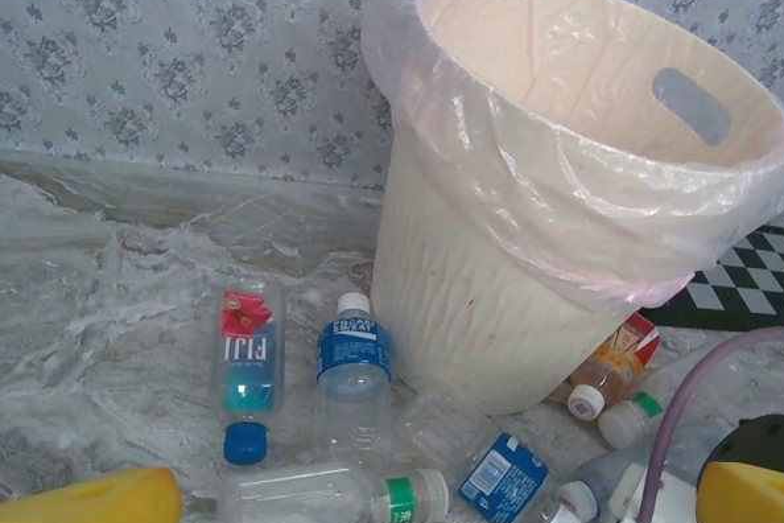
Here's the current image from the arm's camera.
Q: State whether the Fiji bottle near (247, 375) appears to the left or right of the gripper in the photo.
A: Left
Q: Compared with the bin near (585, 153), is the Fiji bottle near (247, 375) down or up in the picture?
A: Down
Q: Is the Fiji bottle near (247, 375) to the left or right of the bin near (585, 153) in the image?
A: Left
Q: Is the Fiji bottle near (247, 375) farther from the camera or closer to it than the bin near (585, 153)?
A: Farther
